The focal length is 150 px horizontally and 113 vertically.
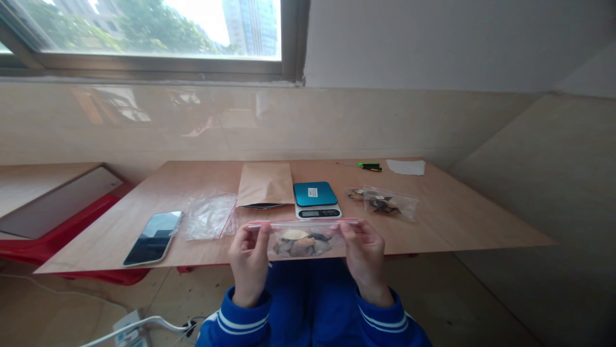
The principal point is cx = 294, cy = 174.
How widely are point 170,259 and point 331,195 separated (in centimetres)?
45.8

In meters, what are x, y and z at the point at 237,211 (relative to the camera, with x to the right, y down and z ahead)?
(-0.171, 0.149, 0.465)

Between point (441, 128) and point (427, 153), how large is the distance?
15.0 centimetres

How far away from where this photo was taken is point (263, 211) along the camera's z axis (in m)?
0.47

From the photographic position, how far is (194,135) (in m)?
0.67

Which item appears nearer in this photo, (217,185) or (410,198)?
(410,198)

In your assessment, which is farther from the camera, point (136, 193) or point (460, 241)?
point (136, 193)

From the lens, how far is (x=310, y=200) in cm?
47.7

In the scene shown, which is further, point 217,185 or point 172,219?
point 217,185

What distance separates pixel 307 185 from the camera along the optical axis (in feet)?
1.78

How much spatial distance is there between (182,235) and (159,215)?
13.1 centimetres

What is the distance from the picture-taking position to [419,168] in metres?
0.69

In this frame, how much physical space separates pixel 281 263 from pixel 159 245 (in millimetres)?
321

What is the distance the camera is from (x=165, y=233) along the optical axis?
1.269ft

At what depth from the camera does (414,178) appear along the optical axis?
2.074ft

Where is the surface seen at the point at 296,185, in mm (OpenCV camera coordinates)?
(9, 53, 541)

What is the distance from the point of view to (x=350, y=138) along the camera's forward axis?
648 millimetres

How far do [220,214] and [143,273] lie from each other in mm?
831

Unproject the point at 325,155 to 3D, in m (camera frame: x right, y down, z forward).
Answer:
(0.139, -0.112, 0.690)

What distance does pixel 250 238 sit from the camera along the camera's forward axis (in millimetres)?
242

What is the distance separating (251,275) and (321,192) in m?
0.35
